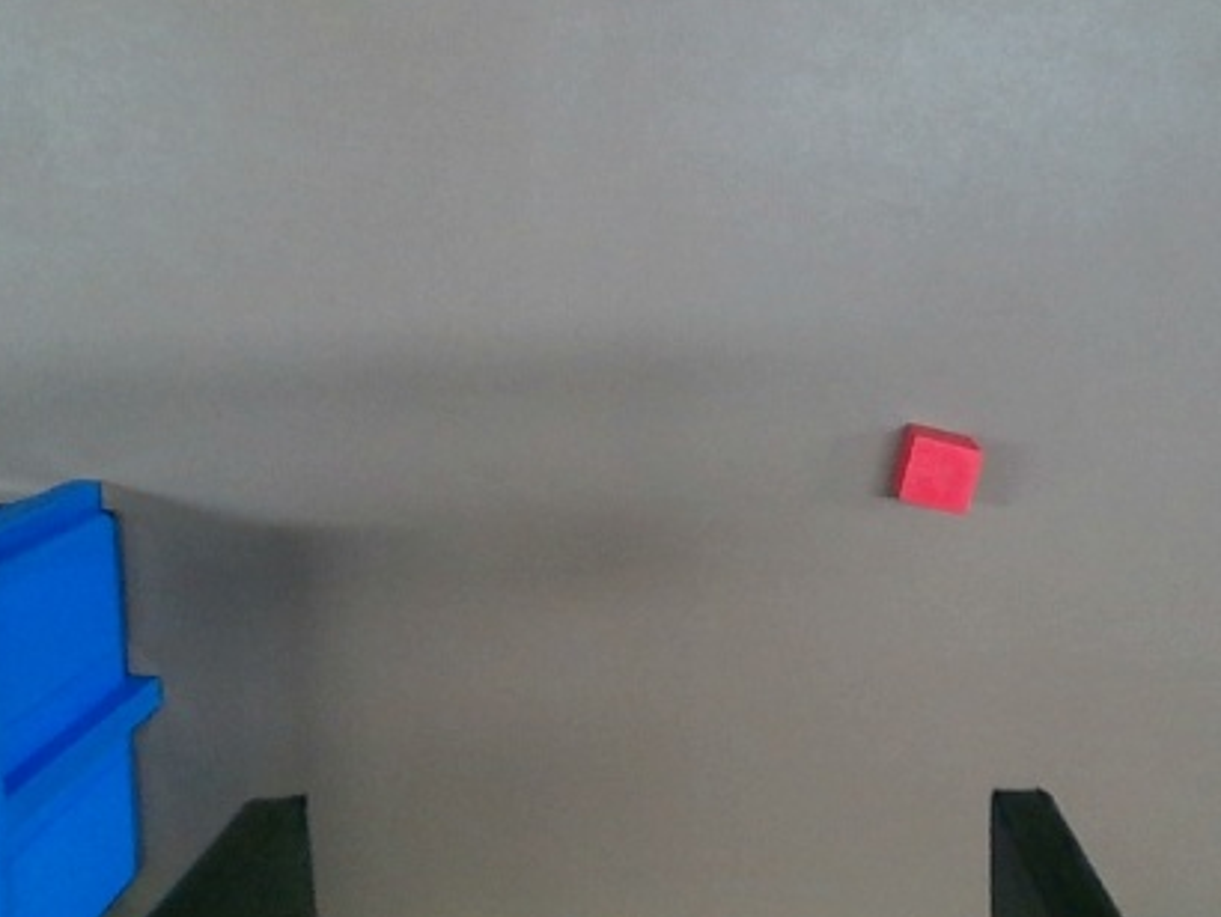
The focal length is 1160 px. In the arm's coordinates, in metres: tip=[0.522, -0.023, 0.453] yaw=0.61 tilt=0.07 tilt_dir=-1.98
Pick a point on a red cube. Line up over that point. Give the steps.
Red cube: pixel (939, 465)
Going straight down, the gripper lands at: (753, 374)
Offset right in the image ≈ 0.095 m
Offset up in the image ≈ -0.043 m
Image right, in the arm's axes = (cos(yaw), sin(yaw)) = (cos(0.61), sin(0.61)) = (0.820, 0.573)
Image up, in the arm's axes = (-sin(yaw), cos(yaw)) = (-0.573, 0.820)
Move = offset right × image right + offset up × image up = 0.095 × (0.820, 0.573) + (-0.043) × (-0.573, 0.820) = (0.103, 0.019) m
Target = tip + move = (0.522, -0.023) + (0.103, 0.019) = (0.625, -0.004) m
Distance to move = √(0.103² + 0.019²) = 0.105 m
Already lined up (within 0.02 m)? 0.105 ≥ 0.02, so no
